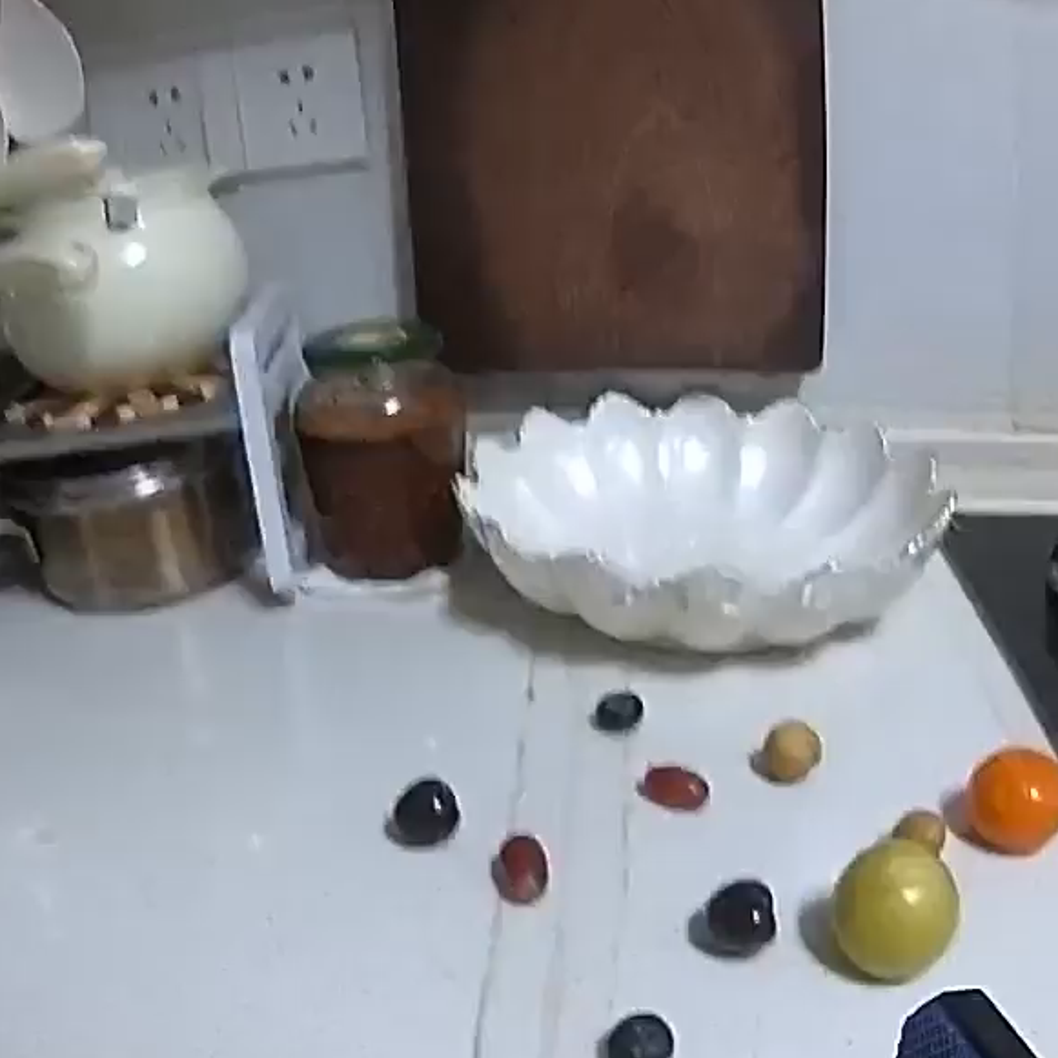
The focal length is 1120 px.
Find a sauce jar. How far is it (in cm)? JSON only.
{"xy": [381, 423], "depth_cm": 61.9}
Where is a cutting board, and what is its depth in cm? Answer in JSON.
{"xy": [605, 4], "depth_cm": 58.8}
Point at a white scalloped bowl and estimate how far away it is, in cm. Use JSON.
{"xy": [716, 530], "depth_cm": 68.8}
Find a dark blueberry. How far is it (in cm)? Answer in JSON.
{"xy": [634, 1047], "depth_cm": 34.5}
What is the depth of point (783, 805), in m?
0.458
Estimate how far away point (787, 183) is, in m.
0.626
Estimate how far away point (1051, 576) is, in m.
0.592
